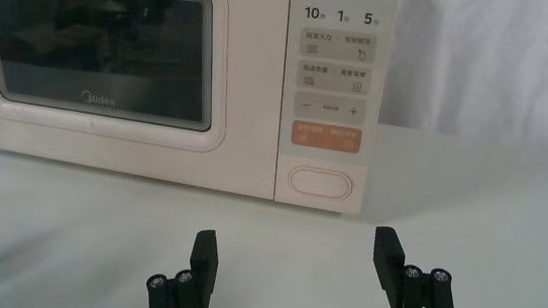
Roughly how long would you say the button located at (312, 181) is?
Approx. 2.2 inches
what is distance of the button located at (312, 181) to the camera
Approx. 14.2 inches
